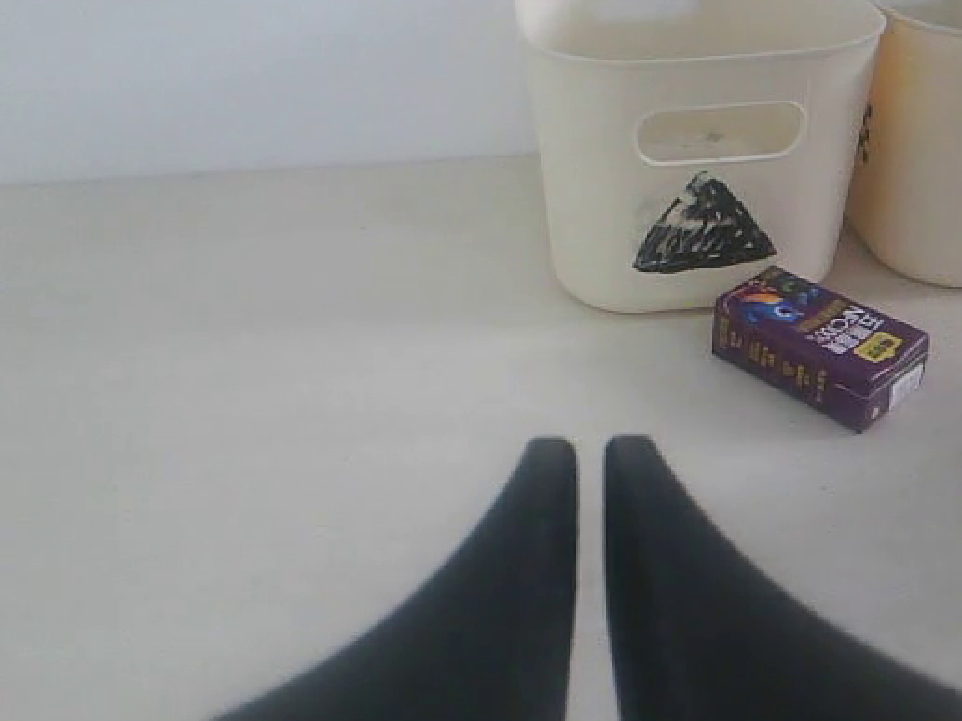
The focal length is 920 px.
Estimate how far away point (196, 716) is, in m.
0.293
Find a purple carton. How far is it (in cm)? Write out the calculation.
Position in the image: (839, 354)
Edge pixels: (718, 304), (912, 391)
Span in the image = √((912 − 718)² + (391 − 304)²) = 213 px
Real span ≈ 9.4 cm
Distance = focal length × real span ÷ span in the image = 920 × 9.4 ÷ 213 = 40.6 cm
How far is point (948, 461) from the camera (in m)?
0.384
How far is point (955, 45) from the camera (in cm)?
42.1
